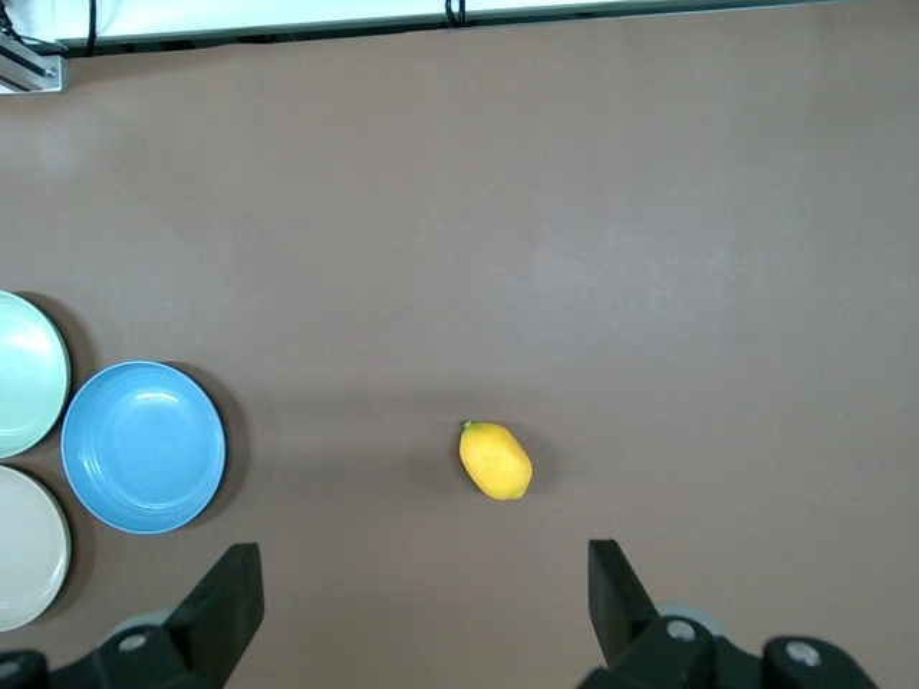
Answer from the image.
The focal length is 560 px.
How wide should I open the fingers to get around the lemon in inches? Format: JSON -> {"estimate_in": 2.3}
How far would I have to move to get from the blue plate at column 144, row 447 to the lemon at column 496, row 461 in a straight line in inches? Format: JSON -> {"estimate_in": 16.3}
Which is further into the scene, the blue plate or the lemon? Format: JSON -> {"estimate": "blue plate"}
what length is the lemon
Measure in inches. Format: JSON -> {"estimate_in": 3.6}
